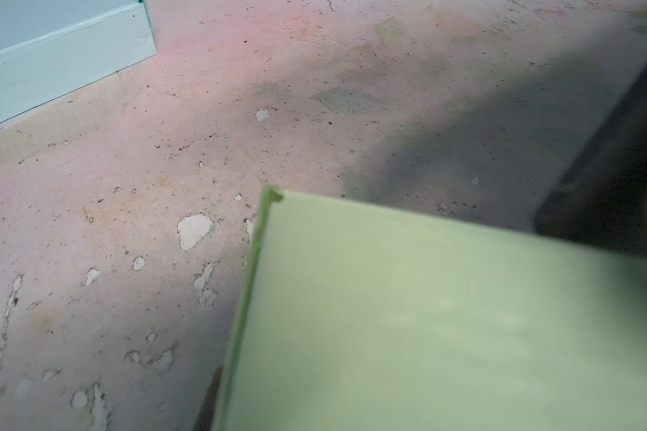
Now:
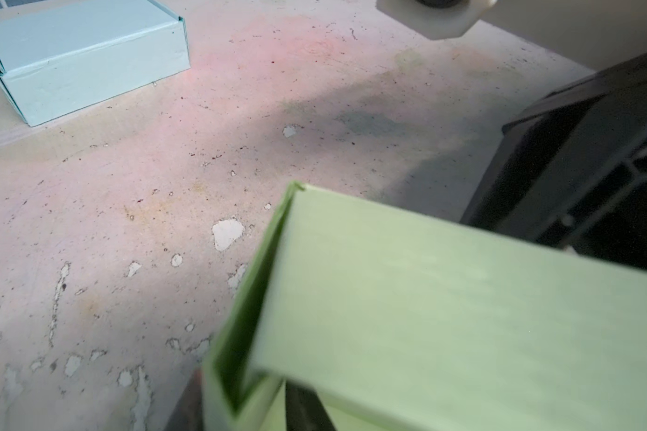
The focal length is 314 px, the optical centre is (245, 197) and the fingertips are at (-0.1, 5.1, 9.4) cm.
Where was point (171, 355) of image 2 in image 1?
[130, 370]
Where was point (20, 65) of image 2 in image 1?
out of view
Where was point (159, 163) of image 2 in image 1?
[122, 158]
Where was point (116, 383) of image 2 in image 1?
[70, 405]
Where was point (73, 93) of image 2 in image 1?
[28, 89]
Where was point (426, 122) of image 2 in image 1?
[408, 95]
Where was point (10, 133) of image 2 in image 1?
out of view
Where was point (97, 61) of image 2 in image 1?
[51, 52]
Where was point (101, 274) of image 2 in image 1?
[57, 284]
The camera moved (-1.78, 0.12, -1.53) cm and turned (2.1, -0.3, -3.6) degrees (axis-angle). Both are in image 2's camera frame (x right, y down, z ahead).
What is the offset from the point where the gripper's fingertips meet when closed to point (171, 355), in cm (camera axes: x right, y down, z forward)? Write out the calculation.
Match in image 1: (130, 370)
Lens distortion: small
Corrected for the turn = (130, 370) rotated by (-2.1, 0.3, 3.6) degrees = (118, 377)
Shift in x = 118 − 171 = -53 px
Pixels from centre = 118 − 245 = -127 px
Depth = (focal length × move right − pixels from centre × move ahead) ÷ shift = (314 × (-1.78) − (-127) × (-1.53)) ÷ (-53) = (-558.92 − 194.31) ÷ (-53) = -753.23 ÷ (-53) = 14.2 cm
Right of the camera ≈ -3.3 cm
Down from the camera ≈ 6.6 cm
Offset = (right, down, depth) − fingertips = (-3.3, 6.6, 14.2) − (-0.1, 5.1, 9.4) = (-3.2, 1.5, 4.8) cm
Is that point where the fingertips would close? no
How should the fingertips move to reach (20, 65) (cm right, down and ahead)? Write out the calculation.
Match in image 1: out of view, so can't triangulate
Depth by eye ≈ 23.4 cm
Right of the camera ≈ -16.7 cm
Down from the camera ≈ -9.3 cm
Offset = (right, down, depth) − fingertips = (-16.7, -9.3, 23.4) − (-0.1, 5.1, 9.4) = (-16.6, -14.4, 14.0) cm
Is that point where the fingertips would close? no
